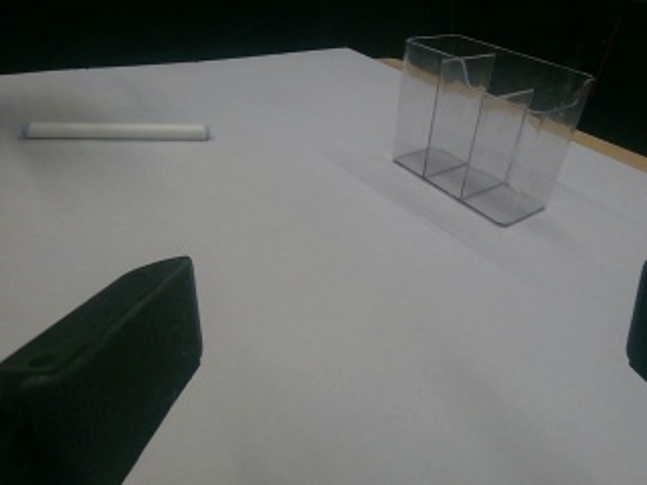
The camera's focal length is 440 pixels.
Question: Determine whether the spot at pixel column 526, row 259 is positioned at a distance of less than 59 cm from the camera. Write 1 for yes and 0 for no.
Answer: 1

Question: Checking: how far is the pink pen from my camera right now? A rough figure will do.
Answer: I don't see a pink pen.

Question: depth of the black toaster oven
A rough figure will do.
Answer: I'd need a view that shows the black toaster oven, and this one doesn't.

Question: What's the camera's distance to the spot at pixel column 73, row 180? A rough figure will do.
Answer: The spot at pixel column 73, row 180 sits about 34 cm away.

